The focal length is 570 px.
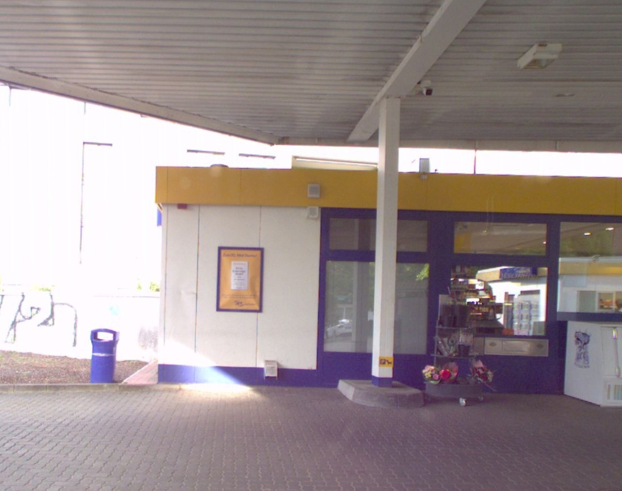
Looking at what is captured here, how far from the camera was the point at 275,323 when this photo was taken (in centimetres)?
932

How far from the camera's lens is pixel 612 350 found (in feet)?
30.0

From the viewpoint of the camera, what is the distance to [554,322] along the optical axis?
10046 millimetres

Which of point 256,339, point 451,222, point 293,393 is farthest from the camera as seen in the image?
point 451,222

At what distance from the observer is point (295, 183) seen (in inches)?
376

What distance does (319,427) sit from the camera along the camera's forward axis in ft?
21.8

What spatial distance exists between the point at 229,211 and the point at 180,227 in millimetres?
867

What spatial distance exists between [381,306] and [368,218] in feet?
5.58

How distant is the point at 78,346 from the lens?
571 inches

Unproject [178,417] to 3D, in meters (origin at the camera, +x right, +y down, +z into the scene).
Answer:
(-1.67, 2.12, 6.82)

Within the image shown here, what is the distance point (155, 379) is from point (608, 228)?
8449 millimetres

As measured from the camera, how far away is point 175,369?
9024 millimetres

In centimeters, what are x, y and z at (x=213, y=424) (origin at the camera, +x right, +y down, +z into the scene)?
(-119, 212, 660)

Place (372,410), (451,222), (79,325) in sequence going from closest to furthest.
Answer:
(372,410)
(451,222)
(79,325)

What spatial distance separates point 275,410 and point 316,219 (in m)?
3.41

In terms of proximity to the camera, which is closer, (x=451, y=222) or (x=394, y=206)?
(x=394, y=206)

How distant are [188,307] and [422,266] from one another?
3.89 m

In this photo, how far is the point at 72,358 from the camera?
14.3m

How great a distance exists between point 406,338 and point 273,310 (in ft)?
7.31

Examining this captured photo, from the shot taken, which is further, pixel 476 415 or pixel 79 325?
pixel 79 325

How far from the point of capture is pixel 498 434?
22.5 feet

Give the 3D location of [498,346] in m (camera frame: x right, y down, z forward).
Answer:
(2.94, 1.64, 9.85)

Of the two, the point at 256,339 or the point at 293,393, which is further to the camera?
the point at 256,339
